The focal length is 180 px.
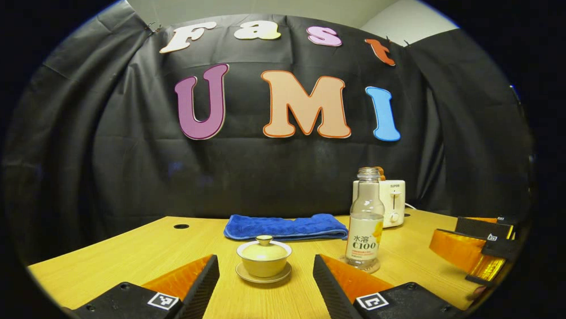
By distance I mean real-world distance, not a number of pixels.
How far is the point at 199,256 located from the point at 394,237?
1.649 feet

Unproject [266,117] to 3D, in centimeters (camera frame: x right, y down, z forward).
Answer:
(-6.1, -18.0, 66.2)

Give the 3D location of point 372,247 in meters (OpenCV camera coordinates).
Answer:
(0.156, 0.161, 0.244)

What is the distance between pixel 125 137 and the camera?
554mm

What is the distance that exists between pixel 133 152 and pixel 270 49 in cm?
79.4

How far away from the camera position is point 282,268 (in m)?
0.23

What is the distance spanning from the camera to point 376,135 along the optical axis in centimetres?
71.0

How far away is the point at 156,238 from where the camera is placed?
0.37 metres

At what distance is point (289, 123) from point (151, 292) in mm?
660

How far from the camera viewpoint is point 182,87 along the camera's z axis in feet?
2.07

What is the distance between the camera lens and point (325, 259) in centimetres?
12.6

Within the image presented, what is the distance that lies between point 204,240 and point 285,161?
41.2 cm

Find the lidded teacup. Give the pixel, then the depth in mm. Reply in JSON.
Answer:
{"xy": [264, 255], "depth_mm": 224}

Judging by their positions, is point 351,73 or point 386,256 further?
point 351,73

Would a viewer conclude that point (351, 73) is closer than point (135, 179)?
No

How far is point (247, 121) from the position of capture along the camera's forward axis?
65.7cm

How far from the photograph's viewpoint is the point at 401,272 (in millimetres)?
210
